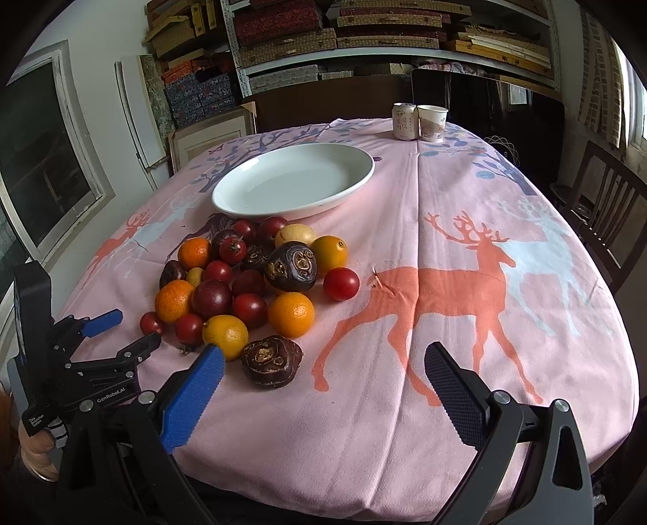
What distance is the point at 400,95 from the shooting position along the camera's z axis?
0.99 m

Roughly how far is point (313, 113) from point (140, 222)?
1.11 meters

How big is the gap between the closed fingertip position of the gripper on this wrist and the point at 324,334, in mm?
66

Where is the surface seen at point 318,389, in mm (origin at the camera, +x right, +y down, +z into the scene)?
(-5, 77, 156)

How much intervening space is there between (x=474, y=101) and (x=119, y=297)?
9.973 ft

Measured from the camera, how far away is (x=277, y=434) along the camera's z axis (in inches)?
5.22

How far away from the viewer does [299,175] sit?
41.0 cm

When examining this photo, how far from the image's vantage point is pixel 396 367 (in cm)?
16.0

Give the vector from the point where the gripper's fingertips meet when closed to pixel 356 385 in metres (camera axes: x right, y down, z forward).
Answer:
(0.020, 0.037, 0.026)

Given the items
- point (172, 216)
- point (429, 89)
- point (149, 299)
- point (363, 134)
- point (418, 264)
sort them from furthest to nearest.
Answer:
point (429, 89), point (363, 134), point (172, 216), point (149, 299), point (418, 264)

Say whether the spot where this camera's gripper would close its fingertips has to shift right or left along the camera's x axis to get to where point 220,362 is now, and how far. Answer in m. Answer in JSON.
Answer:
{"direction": "left", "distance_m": 0.052}

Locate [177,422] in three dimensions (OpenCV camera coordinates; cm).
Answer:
(-5.0, 4.9, 6.2)

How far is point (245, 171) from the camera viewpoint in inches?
16.50

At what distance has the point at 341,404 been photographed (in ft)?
0.48

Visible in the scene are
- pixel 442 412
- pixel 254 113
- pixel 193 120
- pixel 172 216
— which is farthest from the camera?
pixel 193 120

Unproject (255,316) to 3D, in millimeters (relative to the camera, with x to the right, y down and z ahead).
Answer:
(-57, 33, 196)

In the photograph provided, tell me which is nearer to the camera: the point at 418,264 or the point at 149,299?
the point at 418,264

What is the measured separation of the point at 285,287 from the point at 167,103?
6.174 feet

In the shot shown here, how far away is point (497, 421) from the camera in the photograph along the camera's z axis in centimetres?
5.3

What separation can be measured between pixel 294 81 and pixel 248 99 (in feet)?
0.93

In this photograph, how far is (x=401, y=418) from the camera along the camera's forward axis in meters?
0.13

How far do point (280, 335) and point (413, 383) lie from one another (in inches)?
4.12

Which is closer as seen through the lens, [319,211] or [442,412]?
[442,412]

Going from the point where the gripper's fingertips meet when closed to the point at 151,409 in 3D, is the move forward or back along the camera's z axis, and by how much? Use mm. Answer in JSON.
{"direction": "back", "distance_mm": 72}

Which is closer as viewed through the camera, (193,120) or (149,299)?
(149,299)

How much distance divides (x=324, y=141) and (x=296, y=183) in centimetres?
25.5

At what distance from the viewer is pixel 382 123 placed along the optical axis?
0.63 m
